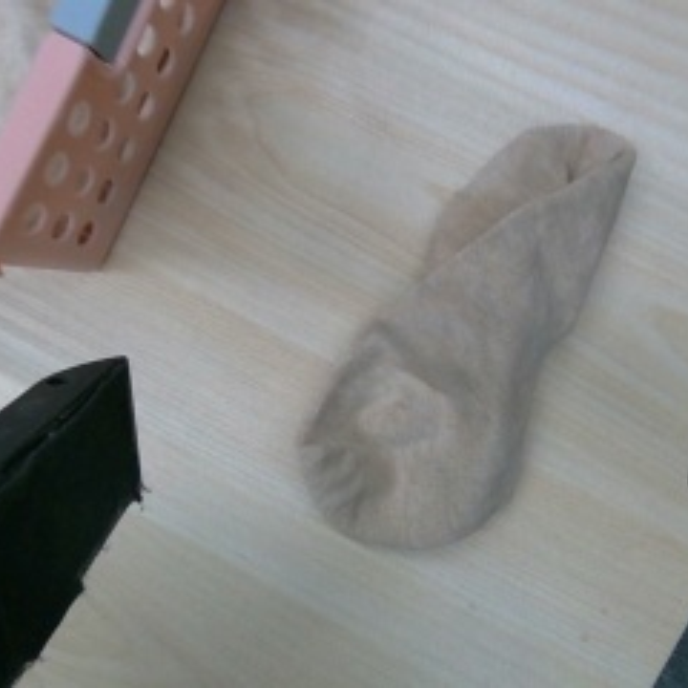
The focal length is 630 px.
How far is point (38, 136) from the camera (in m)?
0.137
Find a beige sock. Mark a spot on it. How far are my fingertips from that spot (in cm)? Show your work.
Where the fingertips would meet: at (409, 380), depth ≈ 11.2 cm
Beige sock: at (465, 342), depth ≈ 19.4 cm
Ahead = object depth − fingertip depth = 19.4 − 11.2 = 8.2 cm
Right of the fingertips ≈ 2.4 cm
Down from the fingertips ≈ -0.7 cm
Distance = √(ahead² + right² + down²) = √(8.2² + 2.4² + (-0.7)²) = 8.6 cm
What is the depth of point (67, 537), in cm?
7.3
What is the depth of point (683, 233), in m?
0.207
